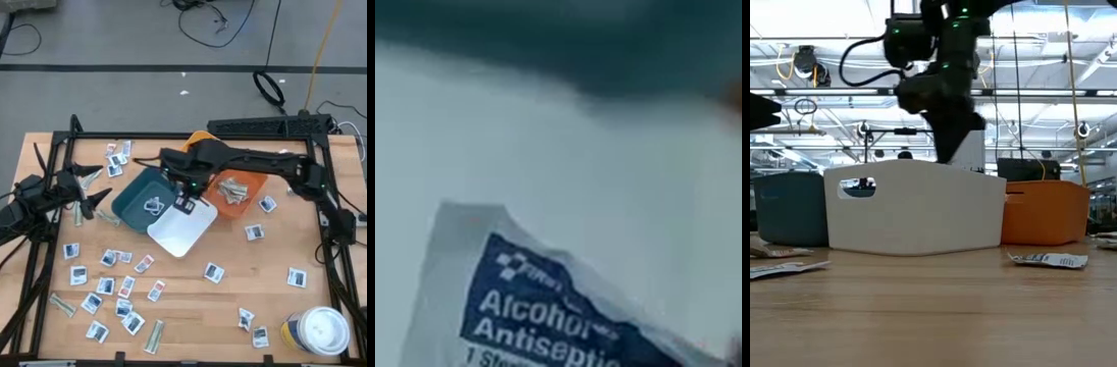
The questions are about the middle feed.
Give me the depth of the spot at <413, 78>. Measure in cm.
Approximately 20.8 centimeters
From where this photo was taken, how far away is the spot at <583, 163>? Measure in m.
Approximately 0.206 meters
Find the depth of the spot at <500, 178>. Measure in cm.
Approximately 20.9 centimeters
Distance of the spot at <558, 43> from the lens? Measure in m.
Approximately 0.209 meters
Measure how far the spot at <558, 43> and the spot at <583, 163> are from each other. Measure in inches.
Approximately 1.2 inches
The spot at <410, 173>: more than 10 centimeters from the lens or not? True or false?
True
